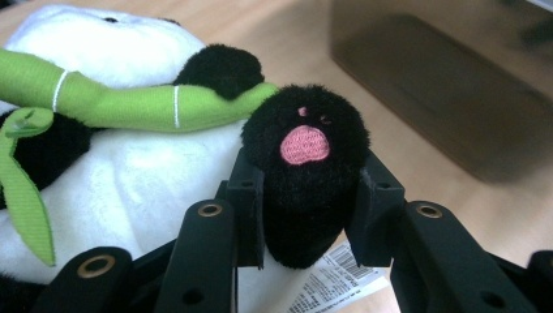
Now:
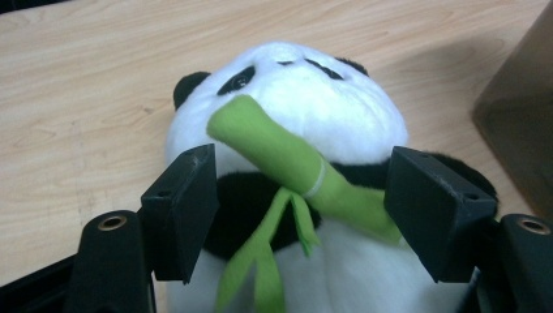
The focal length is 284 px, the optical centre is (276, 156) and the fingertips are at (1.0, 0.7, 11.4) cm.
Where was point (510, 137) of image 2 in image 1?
[367, 64]
